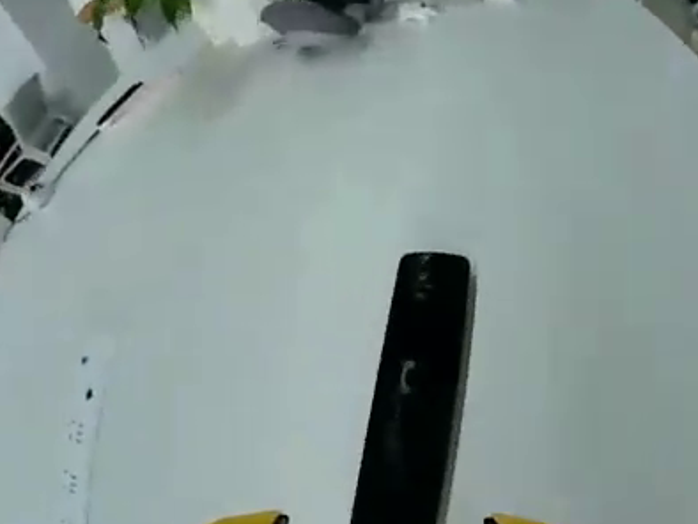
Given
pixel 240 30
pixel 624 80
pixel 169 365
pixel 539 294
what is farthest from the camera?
pixel 240 30

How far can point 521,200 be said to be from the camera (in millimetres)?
207

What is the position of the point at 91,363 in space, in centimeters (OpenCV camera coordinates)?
(-21.8, 7.2, 25.1)

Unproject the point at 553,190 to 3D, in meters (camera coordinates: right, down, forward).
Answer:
(0.124, -0.049, 0.205)

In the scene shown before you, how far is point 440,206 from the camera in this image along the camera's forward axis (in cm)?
22.1

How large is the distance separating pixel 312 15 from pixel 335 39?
2.17 inches

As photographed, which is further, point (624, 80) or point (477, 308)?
point (624, 80)

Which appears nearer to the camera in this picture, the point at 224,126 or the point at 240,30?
the point at 224,126

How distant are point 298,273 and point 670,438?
0.740 ft

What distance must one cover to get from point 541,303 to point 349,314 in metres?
0.101

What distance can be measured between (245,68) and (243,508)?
0.482 m

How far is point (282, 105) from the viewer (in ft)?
1.126

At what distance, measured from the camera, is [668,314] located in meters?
0.145

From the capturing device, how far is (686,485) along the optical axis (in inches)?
3.84

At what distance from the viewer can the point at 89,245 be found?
343 millimetres

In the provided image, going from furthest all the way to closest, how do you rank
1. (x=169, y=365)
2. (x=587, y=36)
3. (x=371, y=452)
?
(x=587, y=36)
(x=169, y=365)
(x=371, y=452)

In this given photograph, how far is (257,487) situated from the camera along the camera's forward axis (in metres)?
0.163

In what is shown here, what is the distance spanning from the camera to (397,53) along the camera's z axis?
1.125 ft

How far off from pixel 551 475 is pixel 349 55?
41.0cm

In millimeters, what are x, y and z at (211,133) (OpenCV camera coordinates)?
(-145, -139, 360)

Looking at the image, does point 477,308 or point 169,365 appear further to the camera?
point 169,365

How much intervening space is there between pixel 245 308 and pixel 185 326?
5.0 cm

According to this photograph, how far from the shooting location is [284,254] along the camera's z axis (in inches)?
9.32
